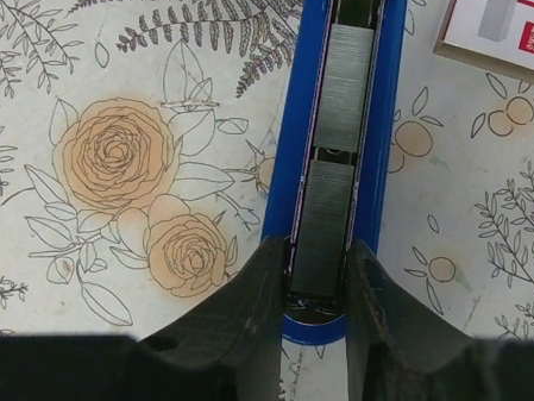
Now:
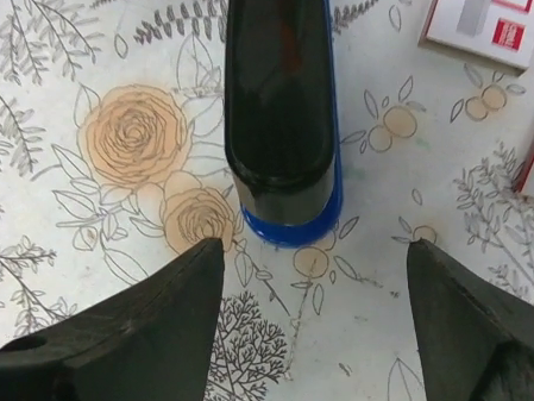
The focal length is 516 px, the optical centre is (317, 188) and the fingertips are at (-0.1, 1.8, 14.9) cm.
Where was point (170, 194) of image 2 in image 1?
[155, 221]
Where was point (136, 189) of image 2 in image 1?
[117, 215]
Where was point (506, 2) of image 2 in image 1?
out of view
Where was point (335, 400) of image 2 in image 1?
out of view
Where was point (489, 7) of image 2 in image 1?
[515, 8]
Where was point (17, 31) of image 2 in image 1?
out of view
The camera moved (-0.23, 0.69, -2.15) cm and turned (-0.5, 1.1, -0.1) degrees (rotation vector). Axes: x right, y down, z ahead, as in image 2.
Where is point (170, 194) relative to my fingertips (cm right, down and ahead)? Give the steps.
Match in image 1: (155, 221)
Lens distortion: small
With the camera's turn undone = (155, 221) rotated by (0.5, -1.1, 0.1) degrees = (144, 216)
Parallax in x = 144 - 170 = -26 px
Pixels from centre = 144 - 317 = -173 px
Depth = (focal length * move right - pixels from centre * move ahead) / parallax = (516 * (-0.23) - (-173) * (-2.15)) / (-26) = (-118.68 - 371.95) / (-26) = -490.63 / (-26) = 18.9 cm
Right of the camera = (x - centre x) * depth / focal length = (170 - 317) * 18.9 / 516 = -5.4 cm
Down from the camera = (y - centre y) * depth / focal length = (194 - 188) * 18.9 / 516 = 0.2 cm
From the fingertips = (right, down, depth) - fingertips = (-5.4, 0.2, 18.9) - (-0.1, 1.8, 14.9) = (-5.3, -1.6, 4.0) cm
Between the fingers? no
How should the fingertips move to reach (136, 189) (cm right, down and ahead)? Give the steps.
Match in image 1: (117, 215)
Lens distortion: small
With the camera's turn undone = (117, 215) rotated by (0.5, -1.1, 0.1) degrees = (106, 210)
Parallax in x = 106 - 136 = -30 px
Pixels from centre = 106 - 317 = -211 px
Depth = (focal length * move right - pixels from centre * move ahead) / parallax = (516 * (-0.23) - (-211) * (-2.15)) / (-30) = (-118.68 - 453.65) / (-30) = -572.33 / (-30) = 19.1 cm
Right of the camera = (x - centre x) * depth / focal length = (136 - 317) * 19.1 / 516 = -6.7 cm
Down from the camera = (y - centre y) * depth / focal length = (189 - 188) * 19.1 / 516 = 0.0 cm
From the fingertips = (right, down, depth) - fingertips = (-6.7, 0.0, 19.1) - (-0.1, 1.8, 14.9) = (-6.6, -1.8, 4.2) cm
Between the fingers? no
